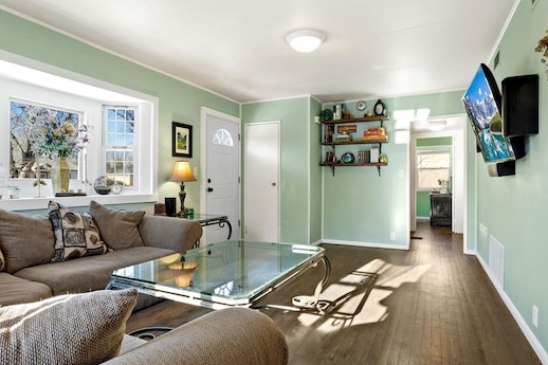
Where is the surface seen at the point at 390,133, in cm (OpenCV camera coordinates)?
(182, -76, 530)

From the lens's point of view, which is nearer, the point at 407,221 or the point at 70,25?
the point at 70,25

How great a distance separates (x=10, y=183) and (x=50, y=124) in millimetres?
748

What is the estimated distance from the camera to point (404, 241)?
520 centimetres

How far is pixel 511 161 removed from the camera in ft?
8.69

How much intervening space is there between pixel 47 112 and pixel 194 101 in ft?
5.78

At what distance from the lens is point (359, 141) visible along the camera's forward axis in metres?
5.36

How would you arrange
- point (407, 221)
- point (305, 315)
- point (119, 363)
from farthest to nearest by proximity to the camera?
point (407, 221) > point (305, 315) > point (119, 363)

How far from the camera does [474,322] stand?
102 inches

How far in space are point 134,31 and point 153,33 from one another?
162 mm

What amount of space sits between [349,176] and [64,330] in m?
5.21

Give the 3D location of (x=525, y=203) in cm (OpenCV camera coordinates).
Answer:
(174, 15, 238)

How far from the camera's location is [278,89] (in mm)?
4931

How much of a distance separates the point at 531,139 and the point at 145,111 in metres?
3.68

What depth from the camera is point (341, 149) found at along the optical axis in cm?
566

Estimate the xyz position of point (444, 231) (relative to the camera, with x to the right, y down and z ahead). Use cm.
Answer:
(364, 104, 727)

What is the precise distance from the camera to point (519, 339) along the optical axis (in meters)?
2.31

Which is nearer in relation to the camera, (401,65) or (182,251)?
(182,251)

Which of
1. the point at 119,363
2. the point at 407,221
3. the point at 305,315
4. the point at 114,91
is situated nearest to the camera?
the point at 119,363

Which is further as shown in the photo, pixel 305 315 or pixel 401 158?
pixel 401 158

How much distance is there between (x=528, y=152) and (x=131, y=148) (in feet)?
12.5

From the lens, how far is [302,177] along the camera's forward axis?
5.27m

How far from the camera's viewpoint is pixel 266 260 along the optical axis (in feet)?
7.95
